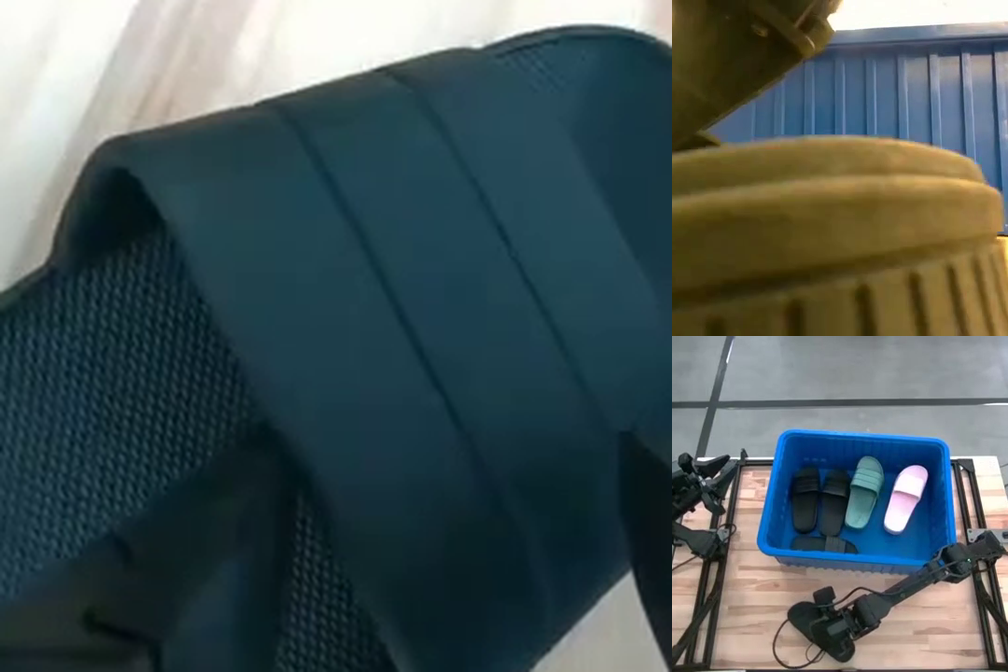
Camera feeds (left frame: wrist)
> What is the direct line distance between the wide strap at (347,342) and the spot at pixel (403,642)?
3.6 centimetres.
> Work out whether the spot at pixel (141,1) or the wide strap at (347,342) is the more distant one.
The spot at pixel (141,1).
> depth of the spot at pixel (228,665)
7.7 centimetres.
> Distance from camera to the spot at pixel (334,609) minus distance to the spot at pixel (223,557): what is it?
3.5 centimetres.
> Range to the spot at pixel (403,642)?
10.1 centimetres.
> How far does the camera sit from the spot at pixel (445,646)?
10.2 centimetres.
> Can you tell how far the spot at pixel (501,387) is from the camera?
10.9 centimetres.
